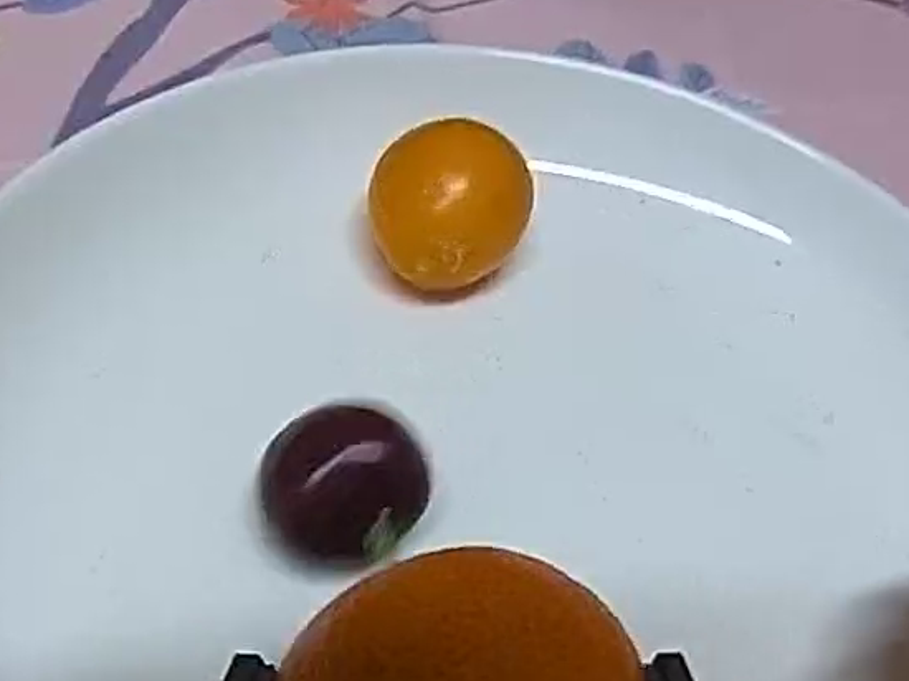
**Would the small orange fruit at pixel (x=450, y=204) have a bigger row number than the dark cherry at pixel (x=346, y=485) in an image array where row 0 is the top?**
No

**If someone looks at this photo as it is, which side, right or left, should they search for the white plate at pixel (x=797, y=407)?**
Right

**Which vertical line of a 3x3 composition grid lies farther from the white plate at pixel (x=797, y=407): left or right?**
Left

